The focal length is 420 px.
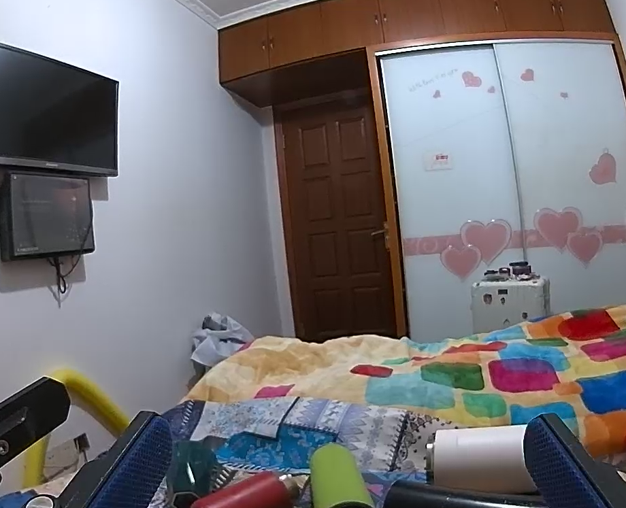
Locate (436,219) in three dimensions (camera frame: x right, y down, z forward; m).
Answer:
(0.681, -0.201, 2.271)

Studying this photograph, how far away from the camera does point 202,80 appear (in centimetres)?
245.1

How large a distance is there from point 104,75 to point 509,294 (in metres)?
2.114

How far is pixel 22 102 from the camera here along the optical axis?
1.136 m

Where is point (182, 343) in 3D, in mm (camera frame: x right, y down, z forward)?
(-661, 435, 2020)

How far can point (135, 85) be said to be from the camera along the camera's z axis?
1.848 m

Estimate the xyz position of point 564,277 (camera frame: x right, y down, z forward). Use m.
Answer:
(1.366, 0.100, 2.006)

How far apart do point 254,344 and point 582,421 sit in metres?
0.879

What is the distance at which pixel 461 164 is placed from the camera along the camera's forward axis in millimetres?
2207

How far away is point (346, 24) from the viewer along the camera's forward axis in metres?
2.346

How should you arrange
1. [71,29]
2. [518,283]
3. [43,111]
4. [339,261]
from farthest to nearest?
1. [339,261]
2. [518,283]
3. [71,29]
4. [43,111]

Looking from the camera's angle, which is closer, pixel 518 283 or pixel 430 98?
pixel 518 283

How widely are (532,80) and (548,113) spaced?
21.7 cm

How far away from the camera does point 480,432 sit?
16.50 inches

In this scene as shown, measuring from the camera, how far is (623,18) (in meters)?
1.627

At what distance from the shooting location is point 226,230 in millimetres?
2606

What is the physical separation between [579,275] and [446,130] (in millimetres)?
1099

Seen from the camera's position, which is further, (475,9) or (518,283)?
(475,9)

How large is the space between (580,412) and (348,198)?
8.177 feet

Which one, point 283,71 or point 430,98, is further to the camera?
point 283,71

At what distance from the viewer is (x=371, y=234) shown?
9.778 ft

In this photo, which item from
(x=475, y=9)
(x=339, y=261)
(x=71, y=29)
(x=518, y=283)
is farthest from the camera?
(x=339, y=261)

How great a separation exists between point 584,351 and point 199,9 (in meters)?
2.774
